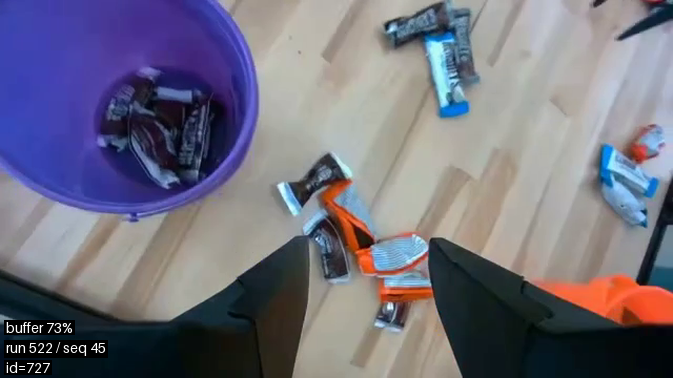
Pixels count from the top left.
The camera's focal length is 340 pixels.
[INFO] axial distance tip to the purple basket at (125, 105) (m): 0.185
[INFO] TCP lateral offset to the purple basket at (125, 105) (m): 0.185 to the left
